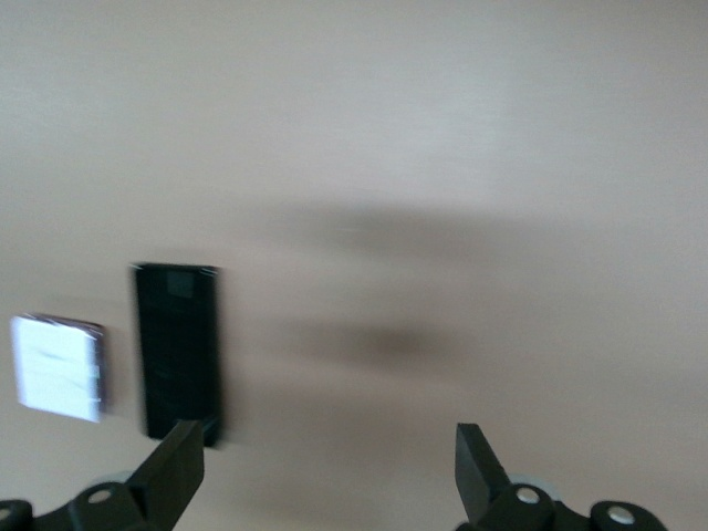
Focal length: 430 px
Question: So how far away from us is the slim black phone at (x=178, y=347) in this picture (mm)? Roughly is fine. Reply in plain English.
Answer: Approximately 353 mm.

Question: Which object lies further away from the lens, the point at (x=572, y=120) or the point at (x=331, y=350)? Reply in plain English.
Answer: That would be the point at (x=331, y=350).

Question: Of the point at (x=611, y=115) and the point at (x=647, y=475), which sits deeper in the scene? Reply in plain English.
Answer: The point at (x=647, y=475) lies farther out.

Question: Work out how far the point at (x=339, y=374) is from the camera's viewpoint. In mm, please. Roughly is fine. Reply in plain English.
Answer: I'd say 346 mm.

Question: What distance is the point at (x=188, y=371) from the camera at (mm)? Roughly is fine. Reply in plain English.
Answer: 355 mm.

